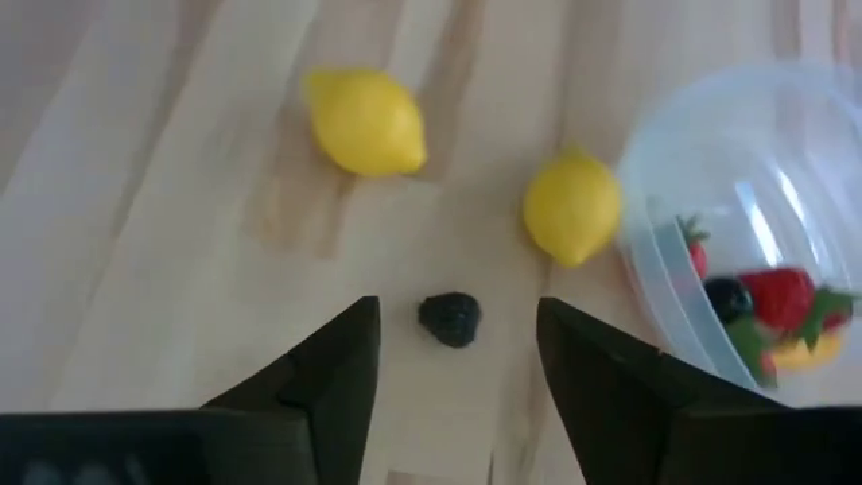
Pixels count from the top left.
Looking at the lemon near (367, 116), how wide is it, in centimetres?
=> 4.5
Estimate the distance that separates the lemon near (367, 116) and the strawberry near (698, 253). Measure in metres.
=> 0.162
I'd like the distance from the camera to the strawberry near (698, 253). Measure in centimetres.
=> 20.1
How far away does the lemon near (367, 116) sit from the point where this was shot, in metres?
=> 0.177
